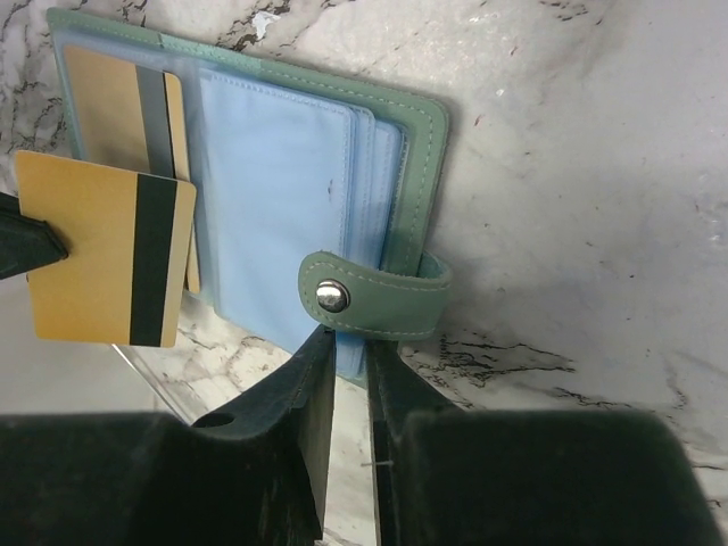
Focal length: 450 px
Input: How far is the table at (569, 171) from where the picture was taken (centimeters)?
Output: Approx. 10.3 centimeters.
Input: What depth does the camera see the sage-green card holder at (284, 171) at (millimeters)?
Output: Approx. 132 millimeters.
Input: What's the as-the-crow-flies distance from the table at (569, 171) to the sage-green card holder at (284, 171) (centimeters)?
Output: Approx. 7.7 centimeters.
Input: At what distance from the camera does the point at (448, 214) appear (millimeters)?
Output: Approx. 123 millimeters.
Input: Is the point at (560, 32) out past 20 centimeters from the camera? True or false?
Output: False.
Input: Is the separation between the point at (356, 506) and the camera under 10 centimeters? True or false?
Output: False.
